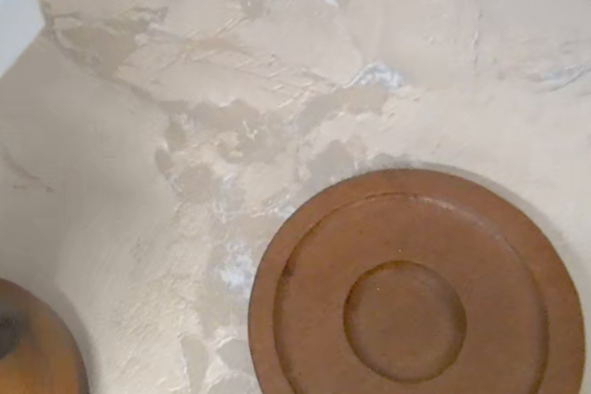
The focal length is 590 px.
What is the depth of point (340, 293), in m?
0.211
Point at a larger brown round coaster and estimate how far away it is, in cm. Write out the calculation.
Position in the image: (414, 302)
Edge pixels: (249, 336), (583, 336)
Apparent size = 583 - 249 = 334 px
True size: about 10.8 cm
Distance from the camera = focal length * true size / apparent size = 590 * 10.8 / 334 = 19.1 cm
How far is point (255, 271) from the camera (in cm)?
22.9
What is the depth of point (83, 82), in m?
0.281
